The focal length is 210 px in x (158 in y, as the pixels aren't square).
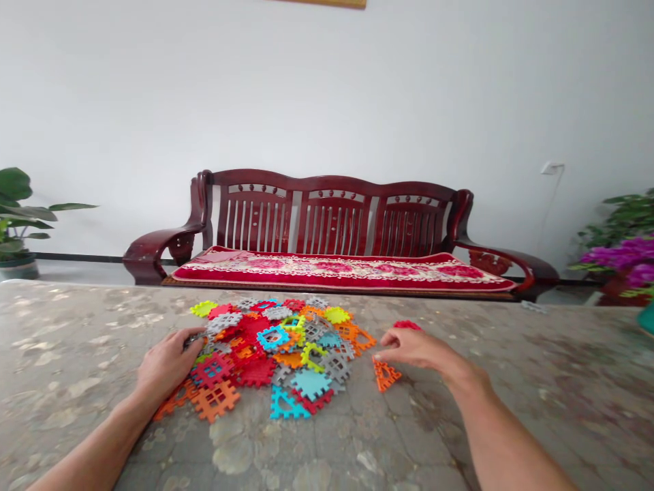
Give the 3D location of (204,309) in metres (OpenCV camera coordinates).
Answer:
(-0.298, 0.205, 0.488)

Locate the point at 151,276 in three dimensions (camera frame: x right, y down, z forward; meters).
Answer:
(-0.710, 0.168, 0.785)

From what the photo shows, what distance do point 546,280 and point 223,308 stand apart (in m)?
1.376

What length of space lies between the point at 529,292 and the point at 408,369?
1045 mm

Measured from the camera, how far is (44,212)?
953 millimetres

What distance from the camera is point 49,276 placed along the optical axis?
1.368 metres

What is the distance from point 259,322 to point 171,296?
0.283m

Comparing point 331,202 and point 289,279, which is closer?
point 289,279

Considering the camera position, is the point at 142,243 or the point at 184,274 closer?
the point at 142,243

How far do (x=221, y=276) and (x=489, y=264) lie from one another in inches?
55.51

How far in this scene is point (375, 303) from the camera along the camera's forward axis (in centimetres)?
63.4

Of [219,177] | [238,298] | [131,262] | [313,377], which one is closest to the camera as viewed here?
[313,377]

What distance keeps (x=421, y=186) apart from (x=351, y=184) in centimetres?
46.3

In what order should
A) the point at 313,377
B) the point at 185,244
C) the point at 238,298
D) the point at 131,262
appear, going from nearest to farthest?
the point at 313,377 < the point at 238,298 < the point at 131,262 < the point at 185,244

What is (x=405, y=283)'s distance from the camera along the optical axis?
1.038 meters

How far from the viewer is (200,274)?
86.7cm

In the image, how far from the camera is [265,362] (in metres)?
0.363

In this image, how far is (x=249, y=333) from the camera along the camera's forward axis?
40.7cm

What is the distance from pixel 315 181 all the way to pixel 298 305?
1046 millimetres

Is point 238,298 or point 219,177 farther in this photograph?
point 219,177

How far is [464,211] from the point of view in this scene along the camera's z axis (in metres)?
1.468

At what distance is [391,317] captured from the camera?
579 mm

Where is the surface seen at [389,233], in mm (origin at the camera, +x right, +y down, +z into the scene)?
(395, -103, 1477)
